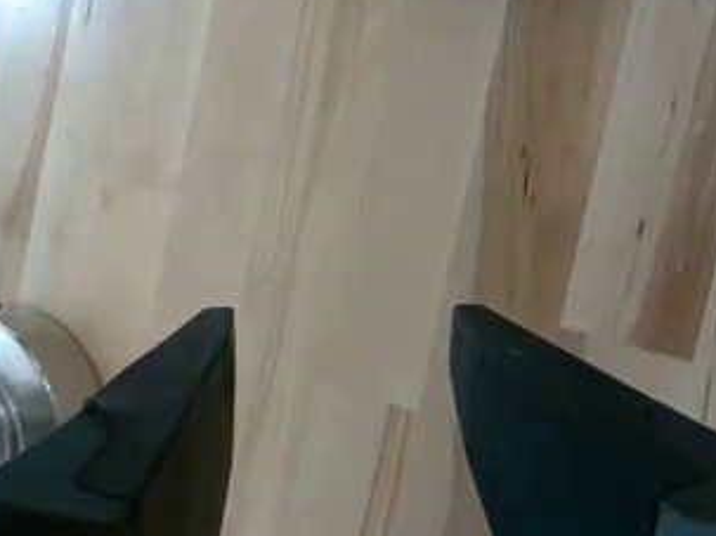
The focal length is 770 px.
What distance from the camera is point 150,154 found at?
35.4 cm

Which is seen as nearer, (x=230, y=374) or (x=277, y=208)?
(x=230, y=374)

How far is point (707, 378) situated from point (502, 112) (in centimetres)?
11.5

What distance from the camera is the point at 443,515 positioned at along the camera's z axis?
0.996 ft

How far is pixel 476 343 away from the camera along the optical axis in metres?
0.10

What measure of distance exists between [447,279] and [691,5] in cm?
12.7

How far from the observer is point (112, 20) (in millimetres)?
361

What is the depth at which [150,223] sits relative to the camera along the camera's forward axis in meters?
0.35

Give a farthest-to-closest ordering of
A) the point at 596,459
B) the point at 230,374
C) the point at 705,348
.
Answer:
the point at 705,348
the point at 230,374
the point at 596,459

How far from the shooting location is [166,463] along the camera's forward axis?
0.209 ft

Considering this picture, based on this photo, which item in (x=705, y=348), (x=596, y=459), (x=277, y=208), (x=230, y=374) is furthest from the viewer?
(x=277, y=208)

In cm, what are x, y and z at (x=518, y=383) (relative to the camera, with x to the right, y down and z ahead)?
(1.7, 1.2, 8.5)

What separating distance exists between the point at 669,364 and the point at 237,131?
0.638ft

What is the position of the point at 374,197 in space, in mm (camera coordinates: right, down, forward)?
(6, -29, 310)

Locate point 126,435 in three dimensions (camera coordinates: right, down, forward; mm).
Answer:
(-21, 15, 67)

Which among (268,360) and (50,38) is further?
(50,38)

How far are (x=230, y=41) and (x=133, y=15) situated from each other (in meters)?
0.06

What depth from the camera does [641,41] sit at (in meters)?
0.27

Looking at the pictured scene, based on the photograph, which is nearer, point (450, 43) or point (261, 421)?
point (450, 43)

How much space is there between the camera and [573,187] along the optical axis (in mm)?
280

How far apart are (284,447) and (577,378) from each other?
26.0 cm

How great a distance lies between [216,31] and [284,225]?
0.10 metres

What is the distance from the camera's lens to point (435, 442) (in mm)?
304
